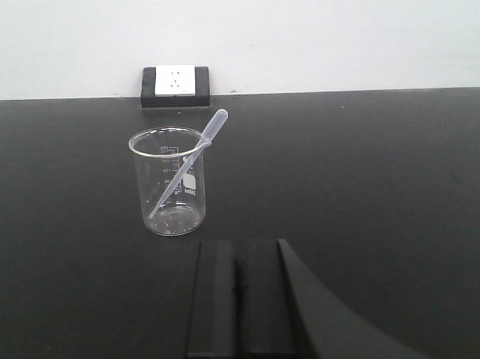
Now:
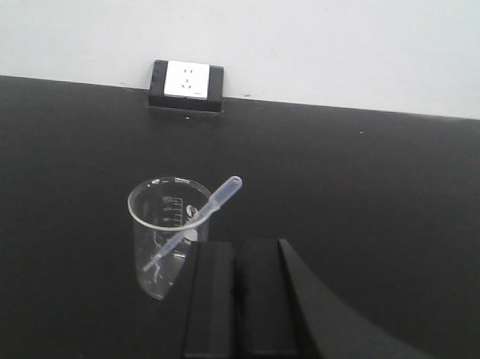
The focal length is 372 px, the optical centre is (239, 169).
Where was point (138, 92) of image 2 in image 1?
[130, 99]
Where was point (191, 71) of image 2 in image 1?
[178, 72]
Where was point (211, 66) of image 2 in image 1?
[196, 67]
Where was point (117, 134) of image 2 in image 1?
[115, 130]
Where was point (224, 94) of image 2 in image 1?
[211, 93]
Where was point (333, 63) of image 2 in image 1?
[308, 50]
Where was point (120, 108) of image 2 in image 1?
[115, 112]
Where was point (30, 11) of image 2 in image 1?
[24, 35]
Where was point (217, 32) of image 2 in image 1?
[198, 34]
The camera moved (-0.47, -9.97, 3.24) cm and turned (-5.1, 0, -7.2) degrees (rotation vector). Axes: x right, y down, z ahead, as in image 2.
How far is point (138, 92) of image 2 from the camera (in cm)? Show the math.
In image 1: (130, 99)
Lens distortion: small
Corrected for the turn = (130, 99) rotated by (5.1, 0, 7.2) degrees = (139, 51)
Disparity in y = 51 - 92 = -41 px
Pixels from centre = 51 - 169 = -118 px
Depth = (focal length * move down - pixels from centre * move ahead) / disparity = (372 * (-9.97) - (-118) * 3.24) / (-41) = (-3708.84 - (-382.32)) / (-41) = -3326.52 / (-41) = 81.1 cm
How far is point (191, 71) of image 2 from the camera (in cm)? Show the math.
In image 1: (178, 72)
Lens distortion: small
Corrected for the turn = (178, 72) rotated by (5.1, 0, 7.2) degrees = (191, 29)
Disparity in y = 29 - 71 = -42 px
Pixels from centre = 29 - 169 = -140 px
Depth = (focal length * move down - pixels from centre * move ahead) / disparity = (372 * (-9.97) - (-140) * 3.24) / (-42) = (-3708.84 - (-453.6)) / (-42) = -3255.24 / (-42) = 77.5 cm
